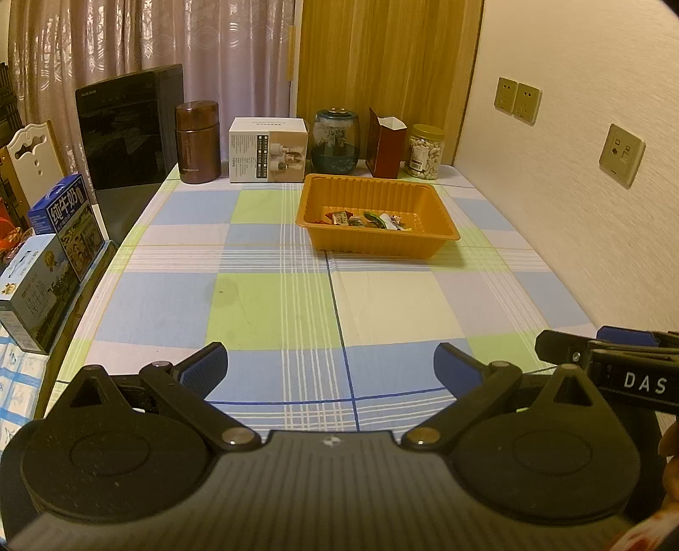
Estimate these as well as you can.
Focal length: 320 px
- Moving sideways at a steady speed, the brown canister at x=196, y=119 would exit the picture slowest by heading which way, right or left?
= right
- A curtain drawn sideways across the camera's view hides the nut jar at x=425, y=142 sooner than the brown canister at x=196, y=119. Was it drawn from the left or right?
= right
